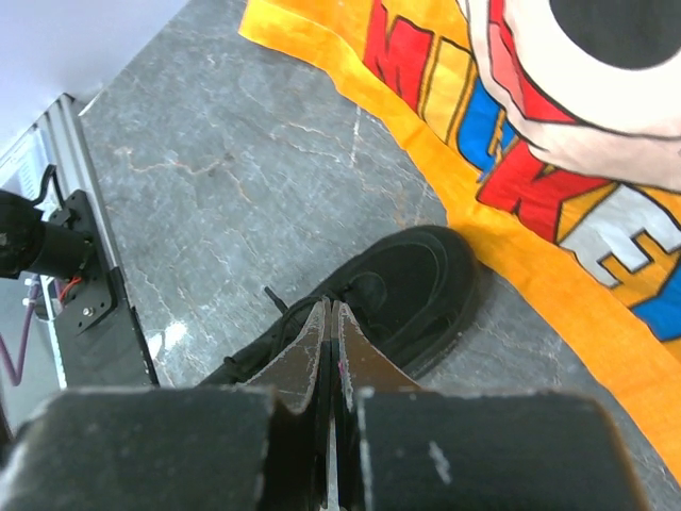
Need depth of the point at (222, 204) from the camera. The point at (222, 204) sits about 45.4 cm away.
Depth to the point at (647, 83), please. 17.3 cm.
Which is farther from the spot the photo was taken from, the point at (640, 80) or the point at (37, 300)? Farther: the point at (37, 300)
